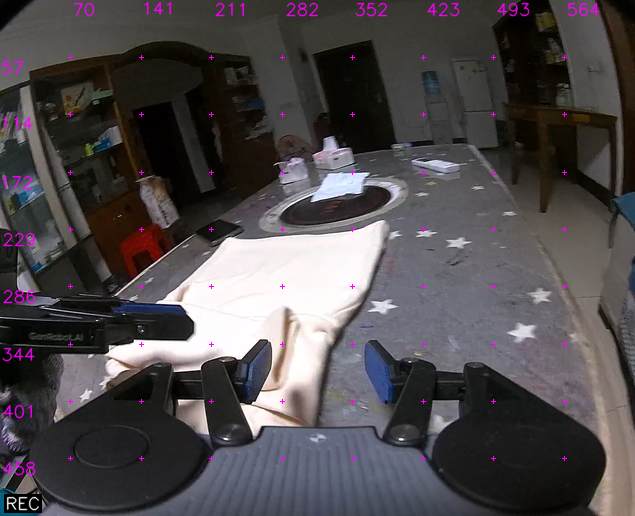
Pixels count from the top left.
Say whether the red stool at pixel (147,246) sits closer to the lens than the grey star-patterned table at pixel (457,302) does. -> no
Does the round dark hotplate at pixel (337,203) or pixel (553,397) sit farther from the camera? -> the round dark hotplate at pixel (337,203)
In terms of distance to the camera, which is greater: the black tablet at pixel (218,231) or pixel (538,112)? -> pixel (538,112)
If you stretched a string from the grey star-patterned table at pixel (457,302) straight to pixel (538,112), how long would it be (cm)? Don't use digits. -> two hundred five centimetres
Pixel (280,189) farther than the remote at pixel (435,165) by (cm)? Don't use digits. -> twenty-one centimetres
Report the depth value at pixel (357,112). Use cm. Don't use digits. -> four hundred thirty-seven centimetres
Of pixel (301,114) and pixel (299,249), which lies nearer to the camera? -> pixel (299,249)
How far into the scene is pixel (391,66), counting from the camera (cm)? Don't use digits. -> three hundred seventy-seven centimetres
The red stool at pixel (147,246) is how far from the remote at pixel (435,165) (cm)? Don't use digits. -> one hundred ninety-three centimetres
